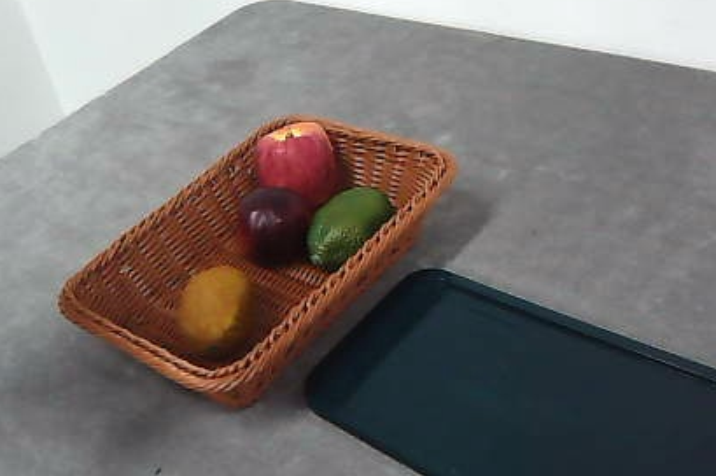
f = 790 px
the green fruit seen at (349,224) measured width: 1.7 inches
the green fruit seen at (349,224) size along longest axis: 3.0 inches
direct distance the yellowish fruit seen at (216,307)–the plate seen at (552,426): 9.2 inches
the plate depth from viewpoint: 19.6 inches
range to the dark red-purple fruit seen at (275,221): 24.0 inches
